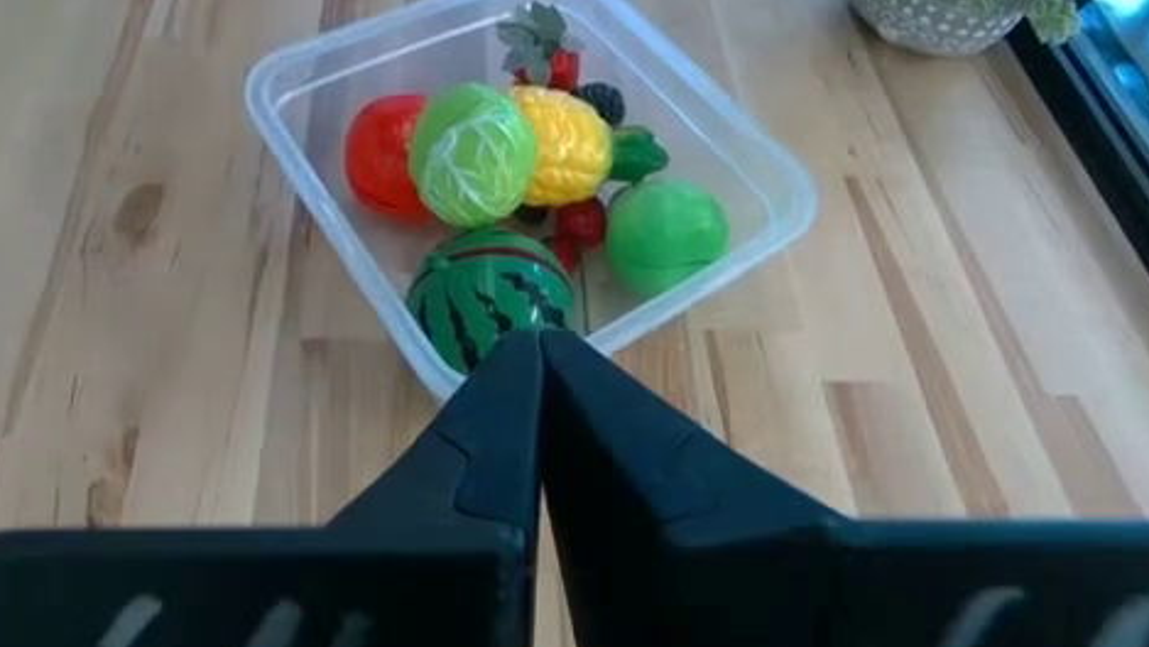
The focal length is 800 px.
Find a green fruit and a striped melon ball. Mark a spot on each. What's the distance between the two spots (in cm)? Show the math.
Green fruit: pixel (474, 140), depth ≈ 28.4 cm
Striped melon ball: pixel (491, 285), depth ≈ 27.6 cm
Gap across the image ≈ 5.1 cm
Depth gap = 28.4 - 27.6 = 0.8 cm
Distance = sqrt(gap across the image^2 + depth gap^2) = sqrt(5.1^2 + 0.8^2) = 5.2 cm
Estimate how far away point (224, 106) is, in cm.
40.5
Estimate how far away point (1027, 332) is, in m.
0.373
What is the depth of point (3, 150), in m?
0.372
